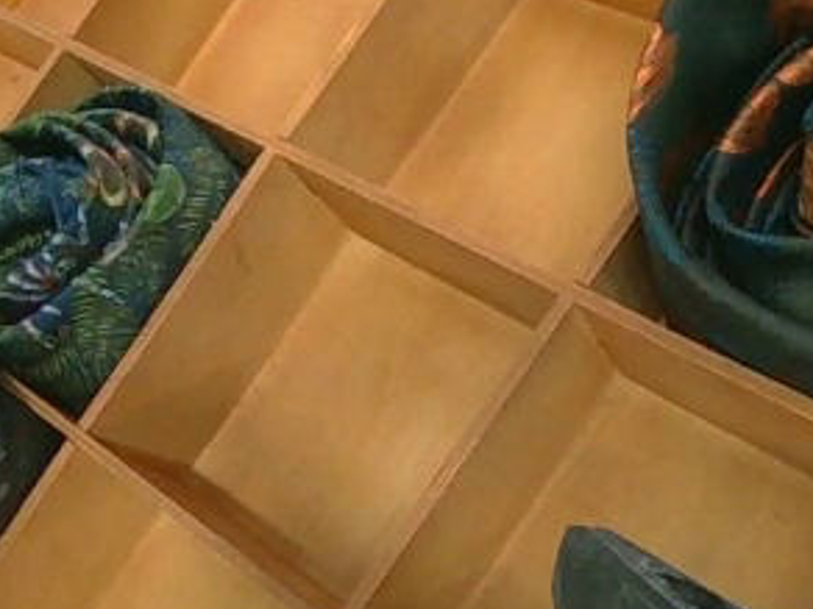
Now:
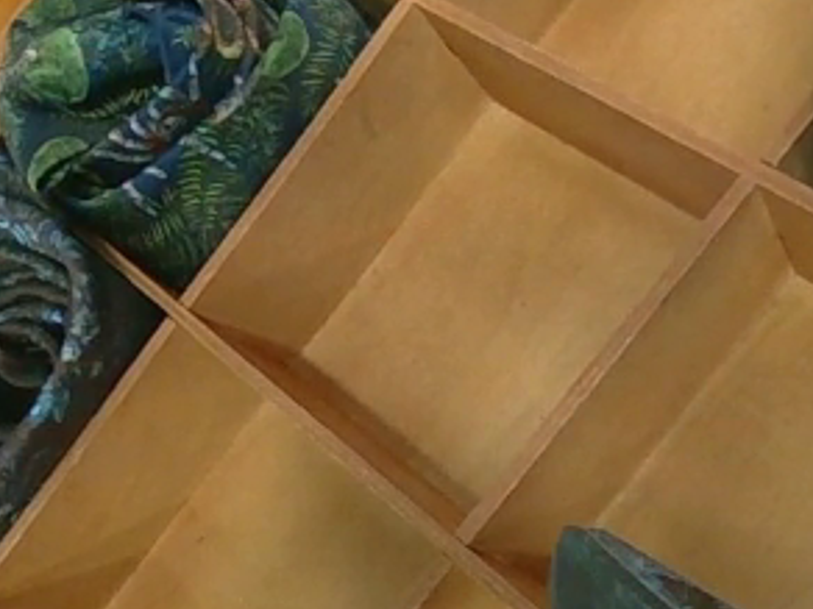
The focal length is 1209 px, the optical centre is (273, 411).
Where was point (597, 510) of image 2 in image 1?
[464, 594]
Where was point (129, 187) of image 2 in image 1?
[27, 324]
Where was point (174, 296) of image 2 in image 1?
[72, 420]
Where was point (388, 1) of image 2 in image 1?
[253, 151]
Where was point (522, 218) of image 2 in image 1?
[384, 336]
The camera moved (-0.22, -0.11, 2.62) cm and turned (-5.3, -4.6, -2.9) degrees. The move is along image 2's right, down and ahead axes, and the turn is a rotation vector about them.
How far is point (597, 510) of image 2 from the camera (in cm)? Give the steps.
Match in image 1: (464, 594)
Lens distortion: small
With the camera's turn undone = (464, 594) rotated by (5.3, 4.6, 2.9) degrees = (556, 495)
Disparity in x = 556 - 597 = -41 px
Pixels from centre = 556 - 273 = 283 px
Depth = (focal length · move right - pixels from centre · move ahead) / disparity = (1209 · (-0.22) - 283 · 2.62) / (-41) = (-265.98 - 741.46) / (-41) = -1007.44 / (-41) = 24.6 cm
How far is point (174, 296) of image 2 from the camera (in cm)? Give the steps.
Match in image 1: (72, 420)
Lens distortion: small
With the camera's turn undone = (72, 420) rotated by (5.3, 4.6, 2.9) degrees = (173, 301)
Disparity in y = 301 - 296 = 5 px, too small to triangulate
Depth by eye ≈ 26.4 cm
